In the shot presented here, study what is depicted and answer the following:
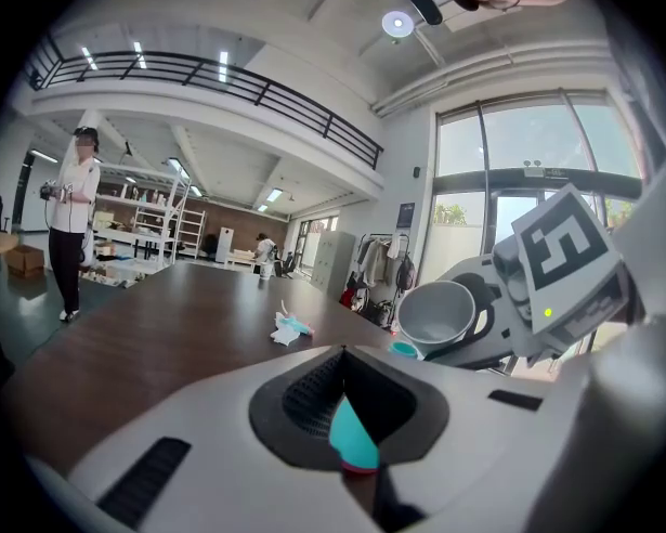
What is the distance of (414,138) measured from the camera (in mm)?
2407

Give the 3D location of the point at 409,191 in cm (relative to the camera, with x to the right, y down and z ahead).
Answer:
(129.3, -127.5, 245.3)

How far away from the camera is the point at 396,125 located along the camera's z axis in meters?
2.737

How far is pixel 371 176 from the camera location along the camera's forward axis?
2.752m

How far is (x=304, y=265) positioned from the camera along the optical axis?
5.385 m

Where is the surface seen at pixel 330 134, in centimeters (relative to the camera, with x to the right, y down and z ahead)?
(-5.5, -235.4, 245.3)

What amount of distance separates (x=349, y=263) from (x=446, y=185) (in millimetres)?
2372

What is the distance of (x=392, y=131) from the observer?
283.1 centimetres

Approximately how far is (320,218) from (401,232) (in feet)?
9.887

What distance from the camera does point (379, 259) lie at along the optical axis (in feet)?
7.895

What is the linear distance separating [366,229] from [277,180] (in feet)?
7.669

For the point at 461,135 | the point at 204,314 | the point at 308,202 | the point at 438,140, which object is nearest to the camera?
the point at 204,314

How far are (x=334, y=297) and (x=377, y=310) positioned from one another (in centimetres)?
118.8

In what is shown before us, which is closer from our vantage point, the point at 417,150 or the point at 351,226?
the point at 417,150

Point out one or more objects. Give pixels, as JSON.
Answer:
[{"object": "person", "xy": [72, 218]}]

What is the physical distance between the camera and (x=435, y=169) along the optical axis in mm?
2315

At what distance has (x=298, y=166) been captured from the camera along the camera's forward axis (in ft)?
9.047

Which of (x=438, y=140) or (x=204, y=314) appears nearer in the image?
(x=204, y=314)
